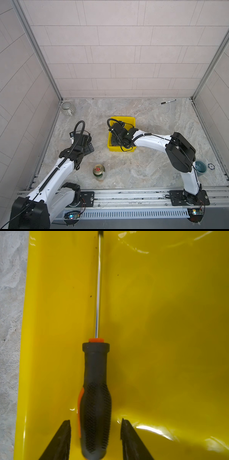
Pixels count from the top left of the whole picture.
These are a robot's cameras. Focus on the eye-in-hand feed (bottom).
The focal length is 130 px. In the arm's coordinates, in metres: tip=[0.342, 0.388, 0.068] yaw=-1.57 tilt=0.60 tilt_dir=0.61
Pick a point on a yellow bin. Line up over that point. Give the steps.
Yellow bin: pixel (196, 330)
Going straight down, the gripper lands at: (97, 422)
Gap right in the image ~ 0.074 m
Gap up in the image ~ 0.066 m
Image right, in the arm's axes = (cos(yaw), sin(yaw)) = (cos(-1.57), sin(-1.57)) = (0.001, -1.000)
Image up, in the arm's axes = (-sin(yaw), cos(yaw)) = (1.000, 0.001)
Move = gap right * image right + gap up * image up = 0.074 * (0.001, -1.000) + 0.066 * (1.000, 0.001) = (0.066, -0.074) m
Target = tip + move = (0.342, 0.388) + (0.066, -0.074) = (0.408, 0.314) m
Length of the move = sqrt(0.066**2 + (-0.074)**2) = 0.099 m
Lined up before moving (within 0.02 m)? 0.099 >= 0.02, so no
